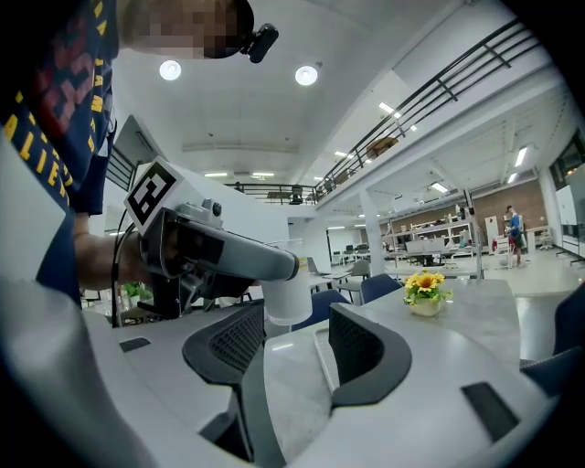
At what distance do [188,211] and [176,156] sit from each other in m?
6.779

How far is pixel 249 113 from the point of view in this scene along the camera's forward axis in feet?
11.001

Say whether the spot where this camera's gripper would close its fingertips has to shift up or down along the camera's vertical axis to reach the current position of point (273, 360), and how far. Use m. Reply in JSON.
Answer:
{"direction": "down", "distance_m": 0.312}

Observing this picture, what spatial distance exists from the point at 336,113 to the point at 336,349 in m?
4.764

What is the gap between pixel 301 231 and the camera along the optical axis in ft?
17.816

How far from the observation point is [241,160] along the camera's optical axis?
214.12 inches

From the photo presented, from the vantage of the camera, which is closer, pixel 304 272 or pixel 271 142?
pixel 304 272

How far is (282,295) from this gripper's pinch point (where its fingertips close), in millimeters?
20

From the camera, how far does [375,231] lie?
2.663 metres

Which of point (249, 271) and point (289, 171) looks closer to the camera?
point (249, 271)

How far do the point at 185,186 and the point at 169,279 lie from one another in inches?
3.90

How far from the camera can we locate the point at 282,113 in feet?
11.689

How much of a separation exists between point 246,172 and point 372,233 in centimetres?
616.7

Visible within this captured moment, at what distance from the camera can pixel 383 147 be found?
2371mm

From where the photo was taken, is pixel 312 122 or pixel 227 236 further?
pixel 312 122

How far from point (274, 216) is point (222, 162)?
4.471 meters

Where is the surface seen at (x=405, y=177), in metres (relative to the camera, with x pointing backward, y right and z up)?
(-2.358, 2.435, 1.235)

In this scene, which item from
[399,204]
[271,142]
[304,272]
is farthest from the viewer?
[271,142]

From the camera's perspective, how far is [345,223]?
5599mm

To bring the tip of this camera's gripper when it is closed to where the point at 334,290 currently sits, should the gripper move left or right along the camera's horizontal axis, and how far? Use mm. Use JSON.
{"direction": "right", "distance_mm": 239}

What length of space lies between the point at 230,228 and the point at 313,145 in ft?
13.982

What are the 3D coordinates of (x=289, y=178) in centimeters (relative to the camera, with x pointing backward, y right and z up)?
(-665.6, -17.6, 284.0)

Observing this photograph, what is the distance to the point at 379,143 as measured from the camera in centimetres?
240.6

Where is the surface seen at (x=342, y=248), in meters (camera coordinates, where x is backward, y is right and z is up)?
(-5.831, 2.178, -0.589)

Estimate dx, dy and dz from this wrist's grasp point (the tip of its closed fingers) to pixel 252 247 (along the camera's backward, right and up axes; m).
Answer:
(-0.004, -0.026, 0.043)

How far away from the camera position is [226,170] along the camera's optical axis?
19.349 feet

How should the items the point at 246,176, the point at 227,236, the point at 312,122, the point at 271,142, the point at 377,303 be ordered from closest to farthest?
the point at 227,236
the point at 377,303
the point at 312,122
the point at 271,142
the point at 246,176
